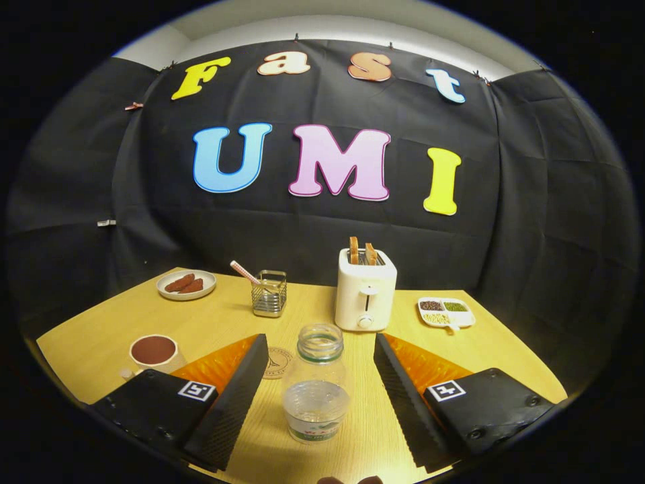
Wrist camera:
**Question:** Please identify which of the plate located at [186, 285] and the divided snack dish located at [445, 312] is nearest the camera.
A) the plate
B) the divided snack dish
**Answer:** B

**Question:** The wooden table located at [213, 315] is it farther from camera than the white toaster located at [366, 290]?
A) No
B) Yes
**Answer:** B

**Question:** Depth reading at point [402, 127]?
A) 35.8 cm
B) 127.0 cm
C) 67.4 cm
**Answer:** C

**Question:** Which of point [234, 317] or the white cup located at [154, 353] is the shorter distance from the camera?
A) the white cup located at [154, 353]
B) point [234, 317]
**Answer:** A

